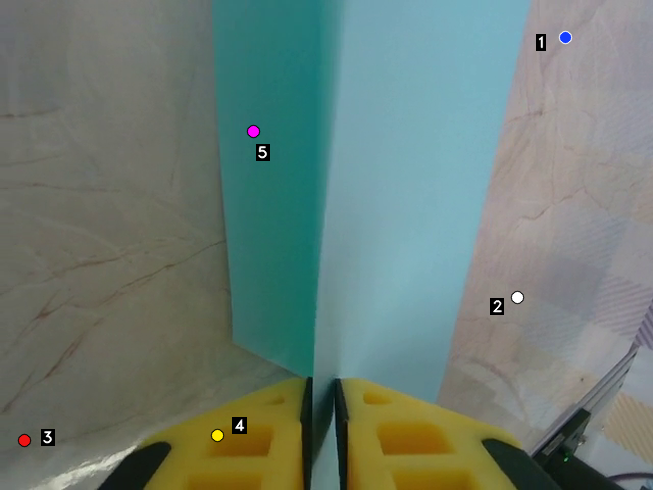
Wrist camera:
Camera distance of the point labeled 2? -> about 208 mm
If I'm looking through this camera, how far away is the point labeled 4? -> about 69 mm
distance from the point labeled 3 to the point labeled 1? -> about 199 mm
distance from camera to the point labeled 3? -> about 74 mm
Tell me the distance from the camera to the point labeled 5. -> about 77 mm
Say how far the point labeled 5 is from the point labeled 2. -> about 182 mm
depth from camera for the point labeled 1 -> about 147 mm
